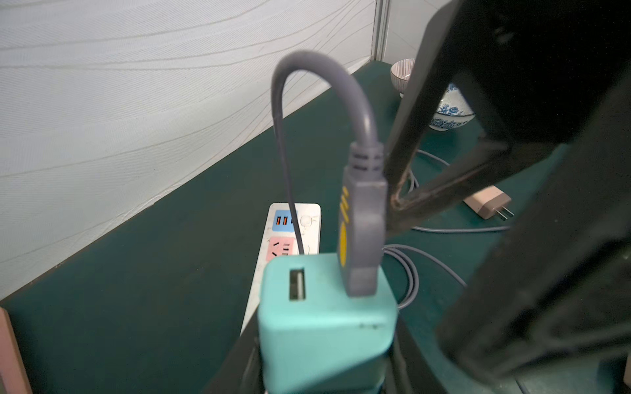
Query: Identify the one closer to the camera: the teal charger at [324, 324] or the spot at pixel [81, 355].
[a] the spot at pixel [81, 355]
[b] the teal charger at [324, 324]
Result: b
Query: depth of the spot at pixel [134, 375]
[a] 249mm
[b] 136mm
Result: a
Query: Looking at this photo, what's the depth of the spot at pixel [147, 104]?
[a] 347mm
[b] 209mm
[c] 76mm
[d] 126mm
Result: a
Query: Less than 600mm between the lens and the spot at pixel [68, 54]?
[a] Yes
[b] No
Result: a
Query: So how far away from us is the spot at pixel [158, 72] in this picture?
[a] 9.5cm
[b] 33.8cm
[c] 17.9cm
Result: b
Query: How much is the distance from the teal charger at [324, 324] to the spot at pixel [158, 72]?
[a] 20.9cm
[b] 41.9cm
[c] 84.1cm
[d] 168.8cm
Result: b
